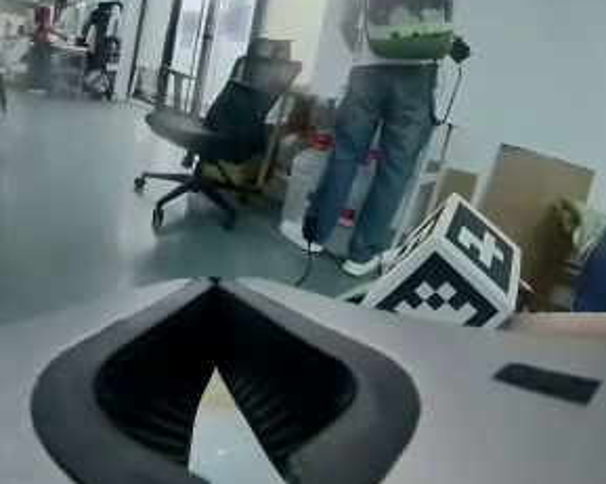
Estimate depth: the spot at pixel x=271, y=265.
Answer:
58.1 inches.
From the camera, how far is the spot at pixel x=87, y=239?
Answer:
43.8 inches.
depth from camera for the spot at pixel x=45, y=235
Answer:
39.9 inches.
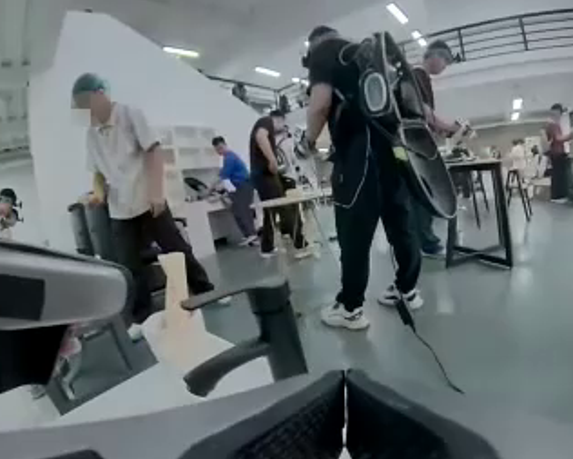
Estimate depth: the spot at pixel x=474, y=227.
Answer:
99.6 inches.
From the camera, how far is the spot at pixel x=559, y=122?
Answer:
106.5 inches.
depth from camera for the spot at pixel x=260, y=274
Answer:
98.5 inches.
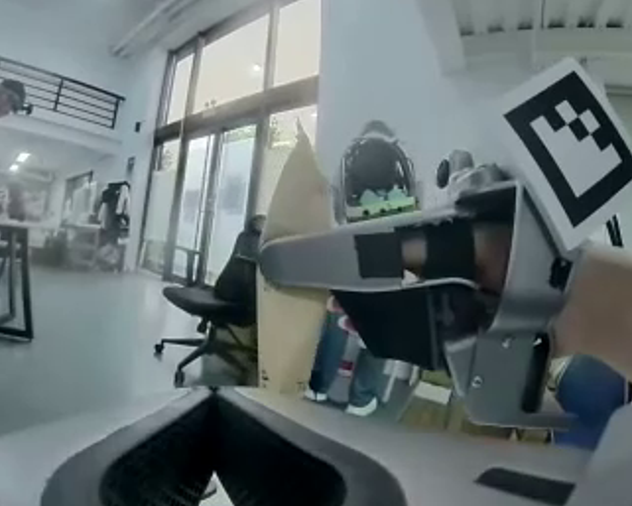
Estimate depth: the spot at pixel x=182, y=331.
Answer:
86.9 inches.
From the camera, how far is the spot at pixel x=288, y=4?
Answer:
134.6 inches.
depth from camera for the spot at pixel x=418, y=50
Answer:
92.5 inches.
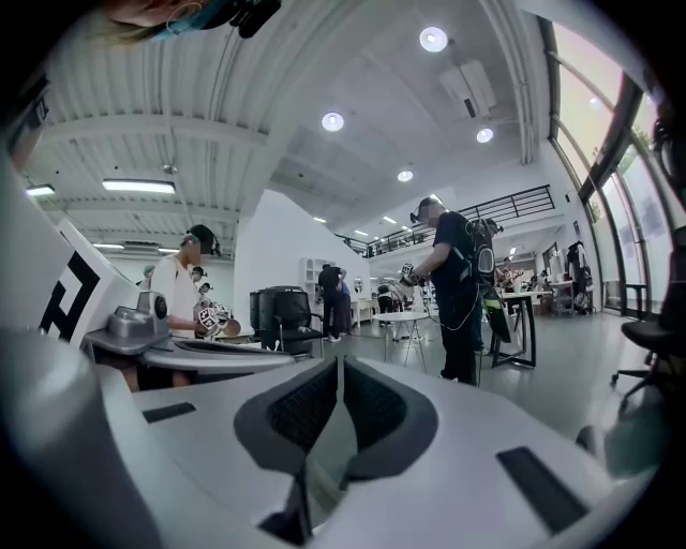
Estimate depth: the spot at pixel x=383, y=194.
Answer:
266.2 inches.
From the camera, how far is the spot at pixel x=341, y=169?
Answer:
219.5 inches.
depth from camera for the spot at pixel x=247, y=287
Answer:
98.4 inches.
